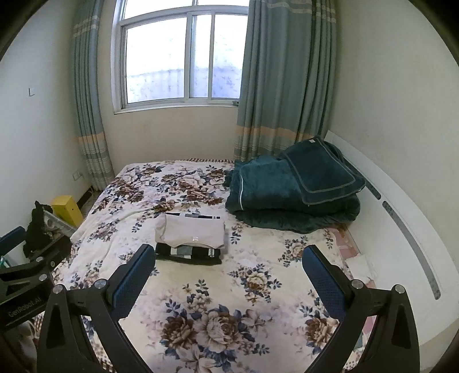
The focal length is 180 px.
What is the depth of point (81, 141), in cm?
143.6
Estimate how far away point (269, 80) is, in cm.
124.5
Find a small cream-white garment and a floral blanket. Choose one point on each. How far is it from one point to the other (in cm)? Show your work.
Small cream-white garment: pixel (175, 231), depth ≈ 73.4 cm
Floral blanket: pixel (252, 314), depth ≈ 59.7 cm
Offset across the image ≈ 46.3 cm
Depth offset = 73.4 - 59.7 = 13.7 cm
Total distance = √(offset across the image² + depth offset²) = √(46.3² + 13.7²) = 48.3 cm
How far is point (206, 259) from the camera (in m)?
0.71
